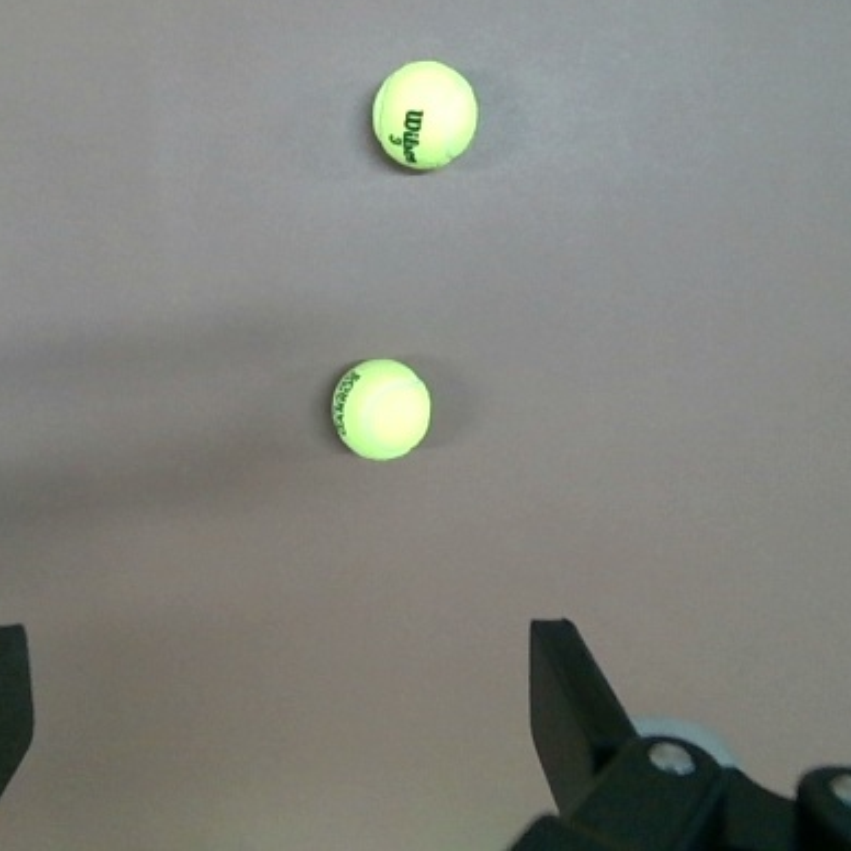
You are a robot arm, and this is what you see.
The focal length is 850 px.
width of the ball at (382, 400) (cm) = 6.4
